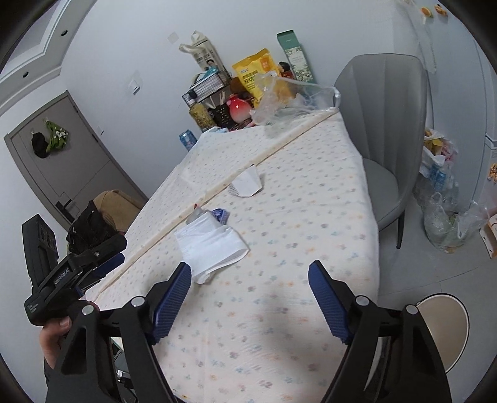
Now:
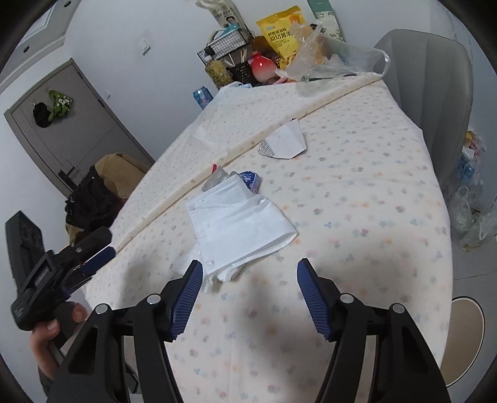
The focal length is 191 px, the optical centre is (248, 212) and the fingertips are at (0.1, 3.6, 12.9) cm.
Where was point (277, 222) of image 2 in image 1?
[235, 243]
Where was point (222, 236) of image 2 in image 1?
[200, 254]
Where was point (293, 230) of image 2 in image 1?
[245, 247]
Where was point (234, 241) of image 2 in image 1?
[207, 257]
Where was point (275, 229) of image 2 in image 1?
[235, 247]
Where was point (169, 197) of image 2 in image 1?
[162, 229]
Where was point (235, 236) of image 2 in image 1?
[208, 253]
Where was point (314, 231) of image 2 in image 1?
[261, 247]
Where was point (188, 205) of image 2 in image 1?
[176, 234]
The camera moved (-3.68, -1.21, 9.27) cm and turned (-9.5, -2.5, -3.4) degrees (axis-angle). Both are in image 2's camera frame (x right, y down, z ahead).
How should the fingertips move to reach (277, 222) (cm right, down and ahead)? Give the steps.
In image 1: (235, 243)
Lens distortion: small
Without the rotation = (235, 243) rotated by (9.5, 2.5, 3.4) degrees = (243, 210)
Disparity in x = 243 - 277 = -34 px
Pixels from centre = 243 - 248 = -5 px
Depth = (focal length × move right - pixels from centre × move ahead) / disparity = (191 × (-3.68) - (-5) × 9.27) / (-34) = (-702.88 - (-46.35)) / (-34) = -656.53 / (-34) = 19.3 cm
Right of the camera = (x - centre x) × depth / focal length = (277 - 248) × 19.3 / 191 = 2.9 cm
Down from the camera = (y - centre y) × depth / focal length = (222 - 212) × 19.3 / 191 = 1.0 cm
Offset = (right, down, depth) - fingertips = (2.9, 1.0, 19.3) - (0.1, 3.6, 12.9) = (2.8, -2.6, 6.4) cm
Between the fingers? no
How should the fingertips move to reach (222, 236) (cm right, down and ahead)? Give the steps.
In image 1: (200, 254)
Lens distortion: too large to triangulate
Depth ≈ 19.5 cm
Right of the camera = (x - centre x) × depth / focal length = (222 - 248) × 19.5 / 191 = -2.7 cm
Down from the camera = (y - centre y) × depth / focal length = (236 - 212) × 19.5 / 191 = 2.5 cm
Offset = (right, down, depth) - fingertips = (-2.7, 2.5, 19.5) - (0.1, 3.6, 12.9) = (-2.8, -1.1, 6.6) cm
Between the fingers? no
